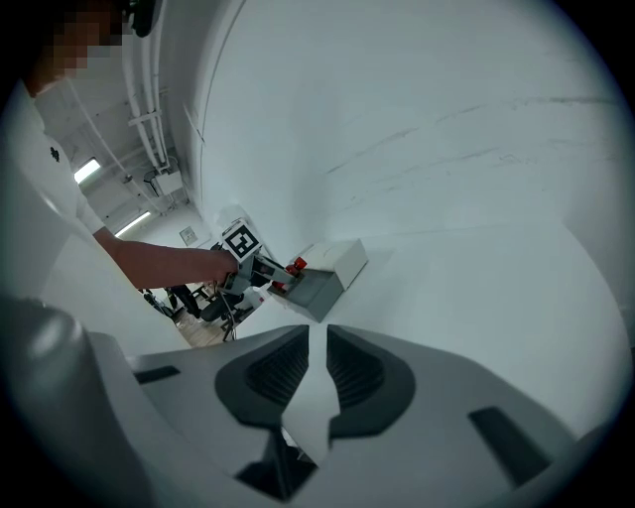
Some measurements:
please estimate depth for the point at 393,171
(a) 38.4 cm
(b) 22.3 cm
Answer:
(a)
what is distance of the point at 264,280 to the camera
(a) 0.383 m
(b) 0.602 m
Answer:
(a)
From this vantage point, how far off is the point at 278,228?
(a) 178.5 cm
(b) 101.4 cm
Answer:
(b)
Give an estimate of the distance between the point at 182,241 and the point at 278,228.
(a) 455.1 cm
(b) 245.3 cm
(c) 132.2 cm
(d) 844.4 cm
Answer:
(a)
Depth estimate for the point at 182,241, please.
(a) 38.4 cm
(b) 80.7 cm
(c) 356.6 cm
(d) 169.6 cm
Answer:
(c)
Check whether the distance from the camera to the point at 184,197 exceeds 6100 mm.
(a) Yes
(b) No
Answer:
(b)
